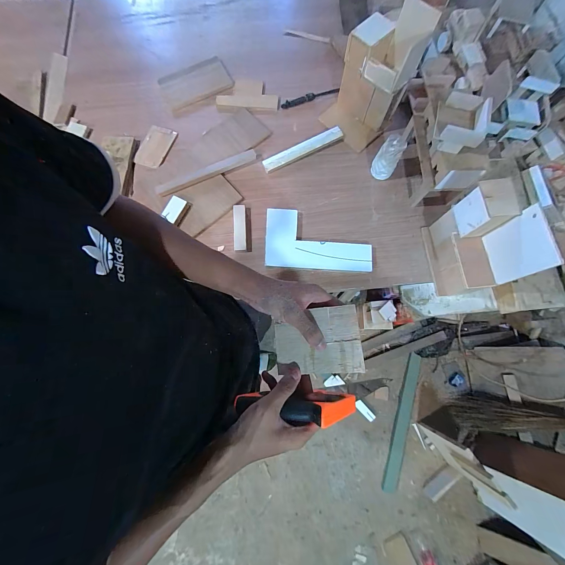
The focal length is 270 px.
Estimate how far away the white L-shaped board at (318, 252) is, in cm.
74.2
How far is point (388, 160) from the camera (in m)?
0.726
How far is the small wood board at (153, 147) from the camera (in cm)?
83.0
